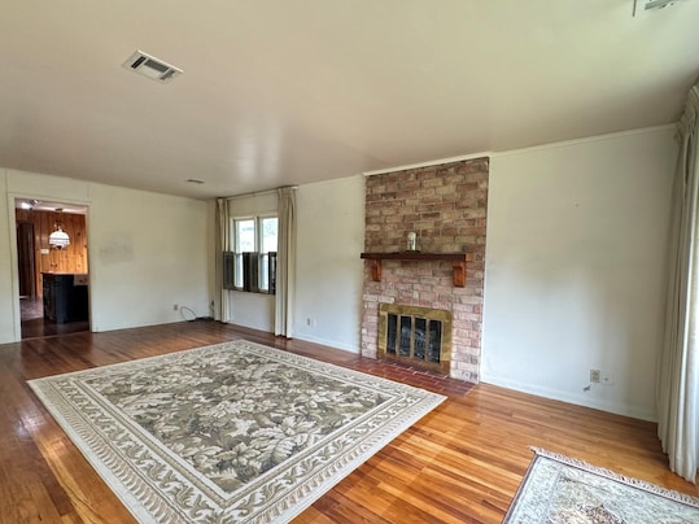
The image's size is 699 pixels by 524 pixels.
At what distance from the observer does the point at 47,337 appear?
5.34 meters

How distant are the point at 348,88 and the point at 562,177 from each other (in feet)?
7.55

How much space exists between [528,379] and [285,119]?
11.3ft

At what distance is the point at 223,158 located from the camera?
411 cm

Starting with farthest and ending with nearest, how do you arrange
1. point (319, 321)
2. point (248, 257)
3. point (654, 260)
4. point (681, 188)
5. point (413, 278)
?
point (248, 257)
point (319, 321)
point (413, 278)
point (654, 260)
point (681, 188)

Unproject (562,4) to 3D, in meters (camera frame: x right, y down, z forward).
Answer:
(0.96, -1.16, 1.55)

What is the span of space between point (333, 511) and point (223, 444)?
3.31 feet

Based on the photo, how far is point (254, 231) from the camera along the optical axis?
644 cm

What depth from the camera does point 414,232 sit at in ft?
13.6

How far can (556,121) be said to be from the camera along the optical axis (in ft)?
9.13

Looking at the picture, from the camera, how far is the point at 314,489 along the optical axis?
6.11ft

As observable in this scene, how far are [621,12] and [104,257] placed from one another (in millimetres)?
7023

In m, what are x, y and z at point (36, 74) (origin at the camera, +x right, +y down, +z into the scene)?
(-2.00, -1.19, 2.30)

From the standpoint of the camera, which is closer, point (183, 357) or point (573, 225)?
point (573, 225)

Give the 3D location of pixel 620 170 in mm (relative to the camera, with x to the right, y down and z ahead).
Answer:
(2428, -808, 2954)

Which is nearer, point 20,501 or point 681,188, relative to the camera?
point 20,501

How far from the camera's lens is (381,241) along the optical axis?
14.7 ft

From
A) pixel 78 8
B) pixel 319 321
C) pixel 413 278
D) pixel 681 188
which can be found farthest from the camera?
pixel 319 321

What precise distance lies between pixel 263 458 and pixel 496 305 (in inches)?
108

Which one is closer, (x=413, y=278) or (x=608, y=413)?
(x=608, y=413)

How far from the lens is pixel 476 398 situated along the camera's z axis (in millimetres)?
3172

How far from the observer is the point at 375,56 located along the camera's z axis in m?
1.96

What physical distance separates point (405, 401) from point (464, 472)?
41.6 inches
